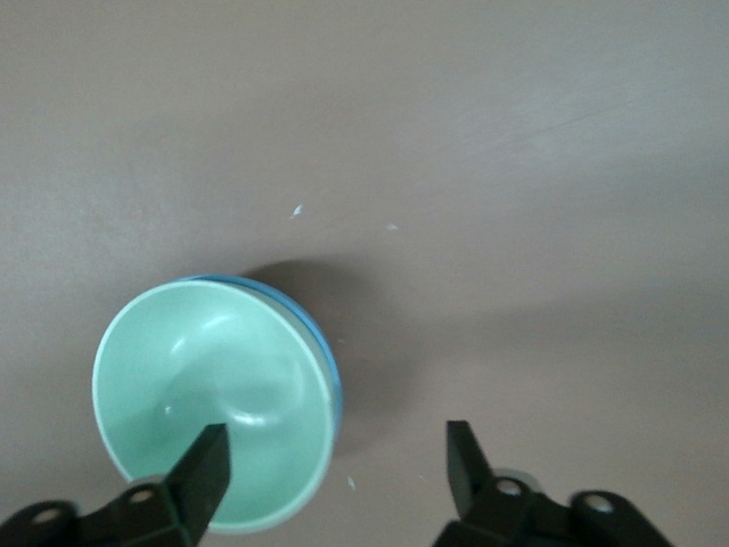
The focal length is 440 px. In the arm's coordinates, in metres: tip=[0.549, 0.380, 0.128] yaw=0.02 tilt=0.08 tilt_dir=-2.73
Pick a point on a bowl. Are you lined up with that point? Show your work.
Bowl: at (203, 350)
Spot straight below the gripper: (362, 339)
Error right in the image ≈ -0.098 m
Error up in the image ≈ -0.002 m
Image right, in the arm's axes = (cos(yaw), sin(yaw)) = (cos(0.02), sin(0.02)) = (1.000, 0.020)
Image up, in the arm's axes = (-sin(yaw), cos(yaw)) = (-0.020, 1.000)
Move = error right · image right + error up · image up = -0.098 · (1.000, 0.020) + (-0.002) · (-0.020, 1.000) = (-0.098, -0.004) m
Goal = tip + move = (0.549, 0.380) + (-0.098, -0.004) = (0.451, 0.376) m
Length of the move = √((-0.098)² + (-0.004)²) = 0.098 m
Lined up (within 0.02 m)? 0.098 ≥ 0.02, so no
